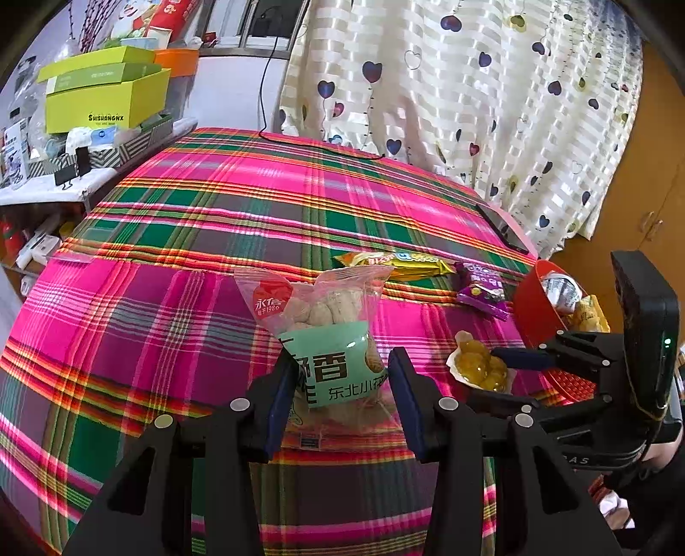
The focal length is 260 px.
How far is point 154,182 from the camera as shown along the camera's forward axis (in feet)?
0.867

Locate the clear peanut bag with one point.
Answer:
(330,338)

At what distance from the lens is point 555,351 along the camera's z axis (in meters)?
0.155

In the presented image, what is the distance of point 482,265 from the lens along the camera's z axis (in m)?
0.338

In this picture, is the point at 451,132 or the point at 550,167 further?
the point at 550,167

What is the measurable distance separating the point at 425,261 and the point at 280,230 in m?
0.150

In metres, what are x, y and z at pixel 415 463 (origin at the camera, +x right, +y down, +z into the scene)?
(0.047, 0.111, 0.134)

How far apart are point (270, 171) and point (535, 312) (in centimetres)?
39.9

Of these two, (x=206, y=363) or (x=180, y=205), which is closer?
(x=206, y=363)

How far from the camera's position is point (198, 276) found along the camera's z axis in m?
0.189

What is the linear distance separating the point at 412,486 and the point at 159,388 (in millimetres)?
164

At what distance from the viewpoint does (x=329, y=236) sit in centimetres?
27.5

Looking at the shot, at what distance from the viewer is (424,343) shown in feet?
0.677

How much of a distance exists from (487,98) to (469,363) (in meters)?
0.783

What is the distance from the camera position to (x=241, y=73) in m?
0.505

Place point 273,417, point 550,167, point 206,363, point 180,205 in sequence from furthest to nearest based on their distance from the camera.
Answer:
point 550,167 → point 180,205 → point 206,363 → point 273,417

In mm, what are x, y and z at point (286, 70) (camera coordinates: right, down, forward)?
(-142, -571, 509)

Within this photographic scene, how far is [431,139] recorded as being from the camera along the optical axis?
0.597 m
